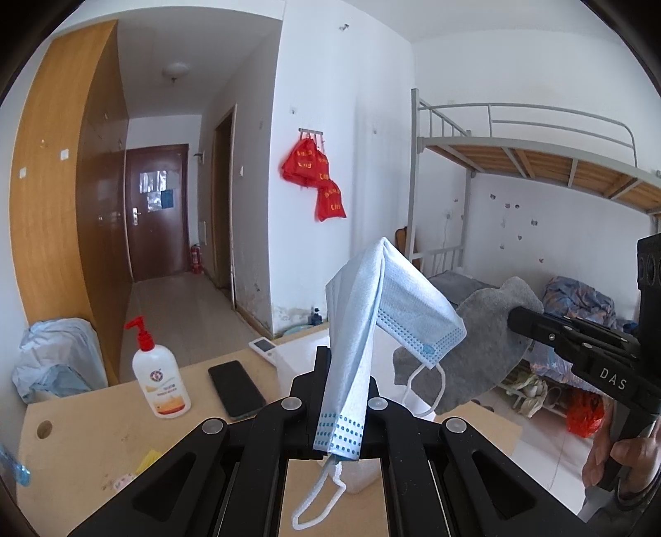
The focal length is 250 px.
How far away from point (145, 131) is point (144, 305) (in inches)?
101.62

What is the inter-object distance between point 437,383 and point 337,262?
1.88 m

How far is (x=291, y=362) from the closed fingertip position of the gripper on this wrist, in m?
0.18

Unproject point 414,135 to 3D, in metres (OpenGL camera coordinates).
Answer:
(0.501, 0.931, -1.296)

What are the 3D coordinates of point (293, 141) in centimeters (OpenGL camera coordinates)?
(-26.2, 97.6, -149.1)

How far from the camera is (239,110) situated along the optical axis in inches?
68.55

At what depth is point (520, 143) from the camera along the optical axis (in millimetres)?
843

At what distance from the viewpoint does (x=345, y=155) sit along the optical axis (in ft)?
5.88

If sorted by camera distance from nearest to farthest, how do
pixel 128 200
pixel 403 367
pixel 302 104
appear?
pixel 403 367
pixel 302 104
pixel 128 200

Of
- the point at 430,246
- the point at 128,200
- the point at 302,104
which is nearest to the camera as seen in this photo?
the point at 302,104

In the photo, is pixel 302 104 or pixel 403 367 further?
pixel 302 104

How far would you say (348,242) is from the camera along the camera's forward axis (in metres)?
2.08

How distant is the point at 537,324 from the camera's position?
132mm

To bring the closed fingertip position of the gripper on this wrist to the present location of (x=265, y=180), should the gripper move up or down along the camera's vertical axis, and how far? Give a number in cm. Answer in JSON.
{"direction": "up", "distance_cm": 73.6}

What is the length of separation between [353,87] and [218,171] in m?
1.72

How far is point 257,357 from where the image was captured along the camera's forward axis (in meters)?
0.56

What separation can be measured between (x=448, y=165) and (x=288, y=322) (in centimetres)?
204.5

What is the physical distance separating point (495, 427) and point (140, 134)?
451.9 cm

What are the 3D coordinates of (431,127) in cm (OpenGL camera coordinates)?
(68.7, 111.2, -140.7)

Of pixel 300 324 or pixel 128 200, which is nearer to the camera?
pixel 300 324

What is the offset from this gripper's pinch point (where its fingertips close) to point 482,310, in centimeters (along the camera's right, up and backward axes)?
(11.4, 1.8, -3.8)

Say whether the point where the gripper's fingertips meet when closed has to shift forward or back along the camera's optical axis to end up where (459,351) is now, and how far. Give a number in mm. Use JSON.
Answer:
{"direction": "forward", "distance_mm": 56}

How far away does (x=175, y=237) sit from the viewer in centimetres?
333.8

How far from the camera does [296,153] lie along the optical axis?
1.47 metres

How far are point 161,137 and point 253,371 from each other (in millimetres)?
4028

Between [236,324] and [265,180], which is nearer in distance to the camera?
[265,180]

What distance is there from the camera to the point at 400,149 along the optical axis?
215.7 centimetres
